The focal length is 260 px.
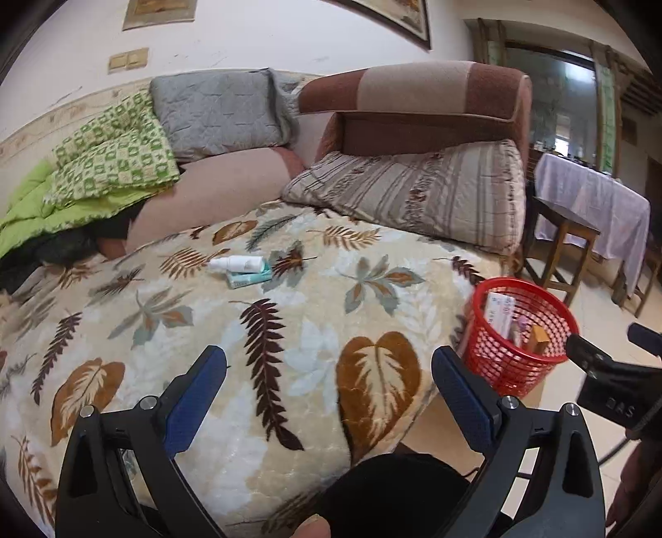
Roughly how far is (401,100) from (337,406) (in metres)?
0.861

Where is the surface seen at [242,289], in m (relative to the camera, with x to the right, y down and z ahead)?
(-0.146, 0.023, 0.411)

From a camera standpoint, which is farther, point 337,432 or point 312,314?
point 312,314

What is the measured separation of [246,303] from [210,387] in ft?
0.961

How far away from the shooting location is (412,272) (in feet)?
1.426

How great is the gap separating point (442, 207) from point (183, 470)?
0.665 metres

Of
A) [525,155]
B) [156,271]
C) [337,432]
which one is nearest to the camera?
[337,432]

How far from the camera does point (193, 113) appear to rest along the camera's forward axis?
2.151 ft

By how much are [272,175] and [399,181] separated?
1.475ft

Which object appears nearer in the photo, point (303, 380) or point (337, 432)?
point (337, 432)

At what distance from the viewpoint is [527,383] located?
27.7cm

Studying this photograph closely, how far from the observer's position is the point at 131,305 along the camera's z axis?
13.59 inches

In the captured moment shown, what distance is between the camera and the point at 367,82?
0.736 metres

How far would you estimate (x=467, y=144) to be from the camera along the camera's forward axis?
0.601 meters

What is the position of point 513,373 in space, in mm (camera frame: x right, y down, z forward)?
(263, 140, 276)

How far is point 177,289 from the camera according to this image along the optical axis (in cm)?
39.9

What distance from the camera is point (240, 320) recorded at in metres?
0.337

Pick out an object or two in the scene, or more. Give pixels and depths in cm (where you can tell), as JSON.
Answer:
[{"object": "leaf-patterned blanket", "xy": [314, 352], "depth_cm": 28.6}, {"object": "red mesh basket", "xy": [550, 314]}, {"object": "white spray bottle", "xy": [238, 263], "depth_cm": 41.8}]
